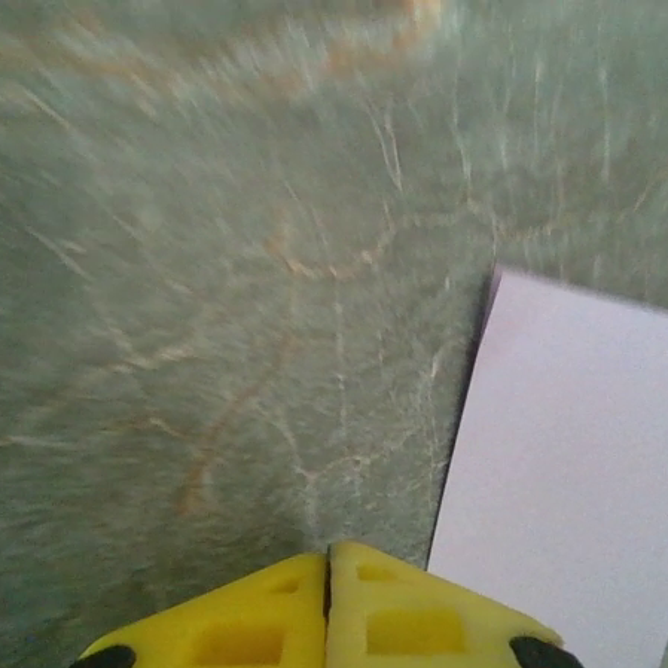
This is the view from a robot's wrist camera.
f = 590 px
Find the left/right offset of the paper at (x=589, y=476) relative to the tips of the gripper. Report lengths in cm. A rough figure will do. Just the number. Count right as positive. -> 6
